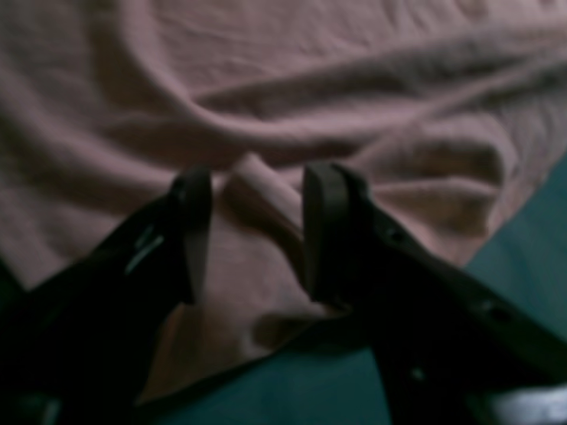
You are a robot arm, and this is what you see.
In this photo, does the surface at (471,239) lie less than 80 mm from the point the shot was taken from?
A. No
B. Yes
A
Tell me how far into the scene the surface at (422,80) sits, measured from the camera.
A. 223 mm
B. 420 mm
A
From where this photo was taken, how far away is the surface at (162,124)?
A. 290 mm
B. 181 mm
B
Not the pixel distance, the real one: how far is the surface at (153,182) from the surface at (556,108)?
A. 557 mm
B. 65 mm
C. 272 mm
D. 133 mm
C
